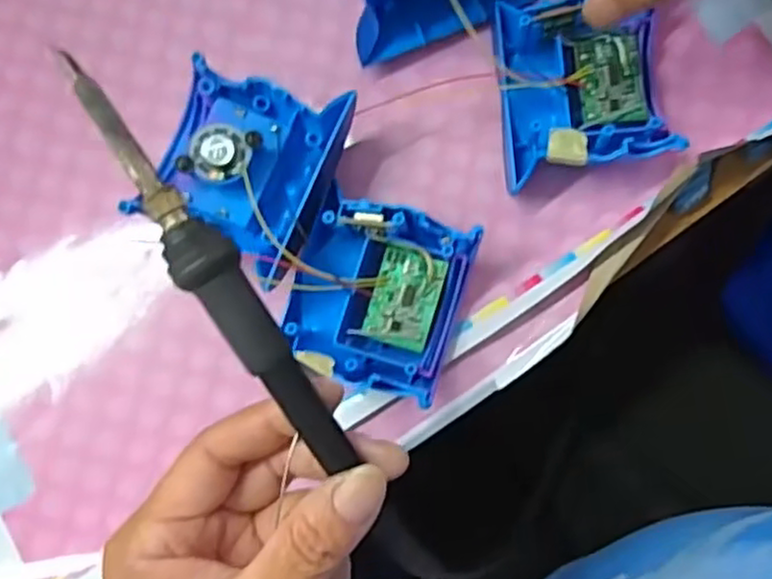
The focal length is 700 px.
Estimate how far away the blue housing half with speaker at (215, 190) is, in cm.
33.2
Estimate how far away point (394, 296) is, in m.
0.307
